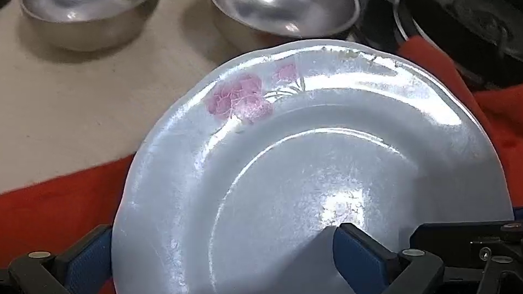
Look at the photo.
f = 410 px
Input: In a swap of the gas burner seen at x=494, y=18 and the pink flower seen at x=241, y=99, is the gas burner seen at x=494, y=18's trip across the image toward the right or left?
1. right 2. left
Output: 2. left
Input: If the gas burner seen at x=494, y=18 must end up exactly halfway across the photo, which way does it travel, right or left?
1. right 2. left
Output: 2. left
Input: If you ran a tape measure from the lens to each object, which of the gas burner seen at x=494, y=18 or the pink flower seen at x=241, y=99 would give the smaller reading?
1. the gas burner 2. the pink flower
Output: 2. the pink flower
